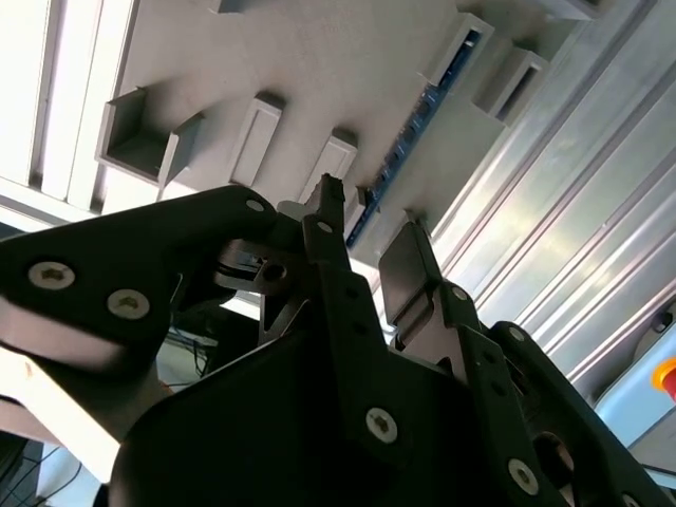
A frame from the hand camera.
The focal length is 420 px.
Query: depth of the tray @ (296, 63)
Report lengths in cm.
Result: 23 cm
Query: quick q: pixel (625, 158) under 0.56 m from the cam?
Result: yes
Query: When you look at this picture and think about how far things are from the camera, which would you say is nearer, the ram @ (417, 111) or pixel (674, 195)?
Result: the ram @ (417, 111)
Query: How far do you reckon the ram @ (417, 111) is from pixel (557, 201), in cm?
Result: 12 cm
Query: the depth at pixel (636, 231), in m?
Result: 0.28 m
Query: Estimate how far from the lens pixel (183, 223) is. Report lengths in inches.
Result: 4 in
